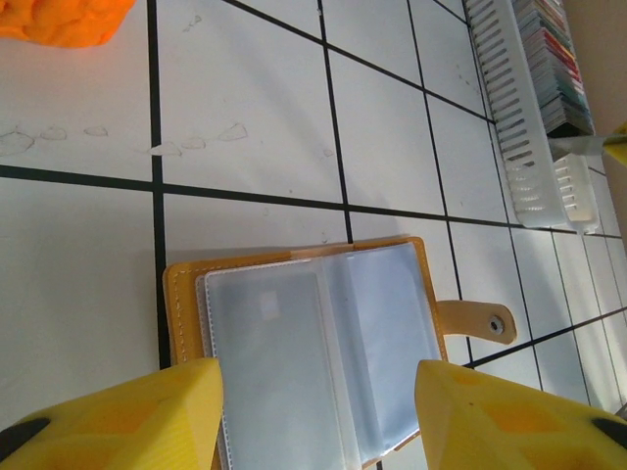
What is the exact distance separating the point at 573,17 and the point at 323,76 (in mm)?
724

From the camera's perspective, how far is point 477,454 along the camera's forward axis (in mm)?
62

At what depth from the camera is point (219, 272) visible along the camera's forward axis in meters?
0.144

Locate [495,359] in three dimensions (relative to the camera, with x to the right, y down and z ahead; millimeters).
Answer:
(131, 87, 275)

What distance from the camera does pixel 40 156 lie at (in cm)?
12.3

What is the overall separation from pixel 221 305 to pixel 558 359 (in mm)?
337

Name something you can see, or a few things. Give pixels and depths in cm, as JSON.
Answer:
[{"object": "open orange-brown leather-like card holder", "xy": [313, 342], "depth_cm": 16.5}]

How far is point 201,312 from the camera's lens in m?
0.137

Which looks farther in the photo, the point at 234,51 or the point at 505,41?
the point at 505,41

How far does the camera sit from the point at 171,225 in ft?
0.479

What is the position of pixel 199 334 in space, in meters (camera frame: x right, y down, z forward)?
(-0.039, 0.034, 0.135)

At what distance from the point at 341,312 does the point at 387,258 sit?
46mm

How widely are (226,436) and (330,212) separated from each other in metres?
0.113

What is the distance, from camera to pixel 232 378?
13.9cm

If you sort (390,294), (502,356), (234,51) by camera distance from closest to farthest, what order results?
(234,51), (390,294), (502,356)

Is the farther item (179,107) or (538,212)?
(538,212)

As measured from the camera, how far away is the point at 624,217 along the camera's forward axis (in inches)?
23.73

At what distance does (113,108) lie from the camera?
0.141 m
